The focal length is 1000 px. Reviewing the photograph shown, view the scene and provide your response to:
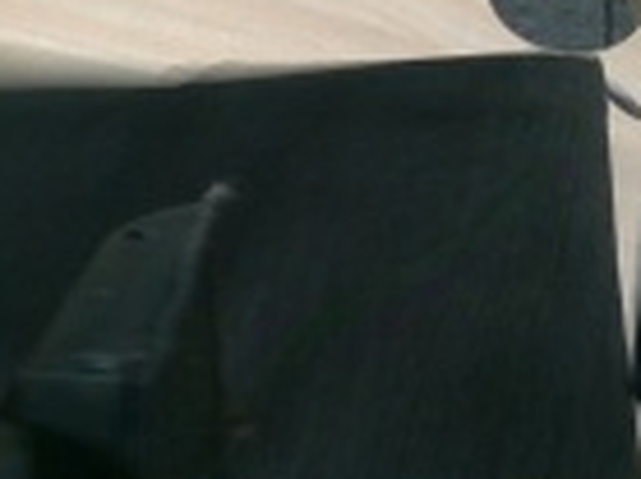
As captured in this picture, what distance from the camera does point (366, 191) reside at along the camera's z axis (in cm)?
27.4

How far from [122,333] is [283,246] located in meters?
0.19

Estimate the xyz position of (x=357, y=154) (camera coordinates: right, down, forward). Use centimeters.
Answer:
(1.0, -2.4, 27.9)

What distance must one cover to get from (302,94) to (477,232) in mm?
66

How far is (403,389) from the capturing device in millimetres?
250

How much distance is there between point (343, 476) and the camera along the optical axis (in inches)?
9.55

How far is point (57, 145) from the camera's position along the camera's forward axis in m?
0.29

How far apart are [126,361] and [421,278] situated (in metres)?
0.20

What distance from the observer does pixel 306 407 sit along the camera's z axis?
250mm

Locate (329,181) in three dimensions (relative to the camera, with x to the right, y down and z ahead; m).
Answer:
(0.003, -0.016, 0.276)

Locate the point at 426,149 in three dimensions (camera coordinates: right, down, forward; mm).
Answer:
(30, -25, 278)

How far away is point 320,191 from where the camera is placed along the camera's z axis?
0.28 meters

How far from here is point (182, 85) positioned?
29.5cm

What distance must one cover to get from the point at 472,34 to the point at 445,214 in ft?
0.20

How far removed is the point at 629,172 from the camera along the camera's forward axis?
27.5cm

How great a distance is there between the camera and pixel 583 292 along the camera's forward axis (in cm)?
25.8
